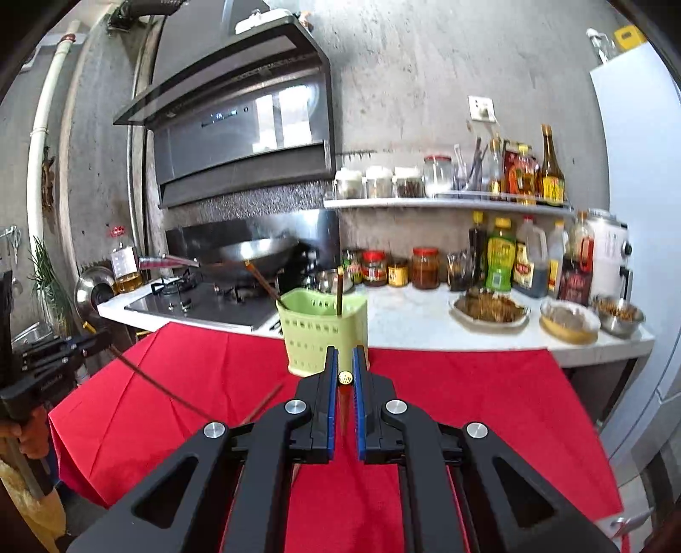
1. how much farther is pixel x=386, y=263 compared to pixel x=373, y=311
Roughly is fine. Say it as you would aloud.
one hundred fifty-four millimetres
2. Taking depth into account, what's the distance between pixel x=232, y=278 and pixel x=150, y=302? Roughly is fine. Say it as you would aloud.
four hundred sixty-six millimetres
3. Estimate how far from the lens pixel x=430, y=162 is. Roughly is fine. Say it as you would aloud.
six hundred seventy-eight millimetres
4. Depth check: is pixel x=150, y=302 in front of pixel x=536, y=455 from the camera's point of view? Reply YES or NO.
NO
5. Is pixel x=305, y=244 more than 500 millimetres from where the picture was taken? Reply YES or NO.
YES
